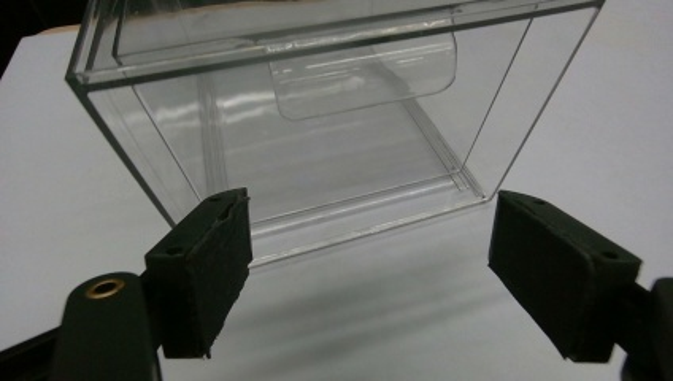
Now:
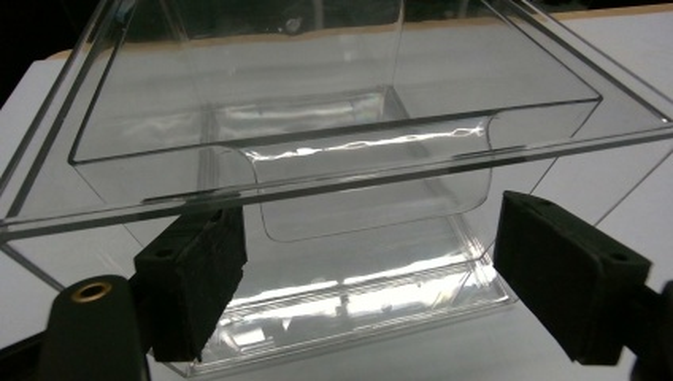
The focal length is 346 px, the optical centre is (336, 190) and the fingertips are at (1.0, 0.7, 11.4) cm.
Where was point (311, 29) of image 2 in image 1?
out of view
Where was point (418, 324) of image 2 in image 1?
[406, 224]
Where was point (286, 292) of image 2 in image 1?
[292, 210]
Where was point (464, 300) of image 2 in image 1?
[446, 204]
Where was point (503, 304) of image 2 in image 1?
[481, 203]
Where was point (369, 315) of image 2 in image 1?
[364, 220]
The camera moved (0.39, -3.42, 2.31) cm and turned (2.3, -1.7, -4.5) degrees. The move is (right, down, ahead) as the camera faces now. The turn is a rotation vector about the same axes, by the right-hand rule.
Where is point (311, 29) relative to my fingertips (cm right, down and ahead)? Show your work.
In image 1: out of view, so can't triangulate
Estimated depth ≈ 24.3 cm
Right of the camera = (x − centre x) × depth / focal length = (311 − 336) × 24.3 / 346 = -1.8 cm
Down from the camera = (y − centre y) × depth / focal length = (29 − 190) × 24.3 / 346 = -11.3 cm
Offset = (right, down, depth) − fingertips = (-1.8, -11.3, 24.3) − (1.0, 0.7, 11.4) = (-2.8, -12.0, 12.9) cm
Between the fingers? no
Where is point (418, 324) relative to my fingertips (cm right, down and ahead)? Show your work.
In image 1: (406, 224)
Lens distortion: small
Without the rotation = (406, 224) rotated by (-2.3, 1.7, 4.5) degrees = (414, 244)
Parallax in y = 244 − 324 = -80 px
Pixels from centre = 244 − 190 = 54 px
Depth = (focal length × move down − pixels from centre × move ahead) / parallax = (346 × (-3.42) − 54 × 2.31) / (-80) = (-1183.32 − 124.74) / (-80) = -1308.06 / (-80) = 16.4 cm
Right of the camera = (x − centre x) × depth / focal length = (418 − 336) × 16.4 / 346 = 3.9 cm
Down from the camera = (y − centre y) × depth / focal length = (324 − 190) × 16.4 / 346 = 6.4 cm
Offset = (right, down, depth) − fingertips = (3.9, 6.4, 16.4) − (1.0, 0.7, 11.4) = (2.9, 5.7, 5.0) cm
Between the fingers? no
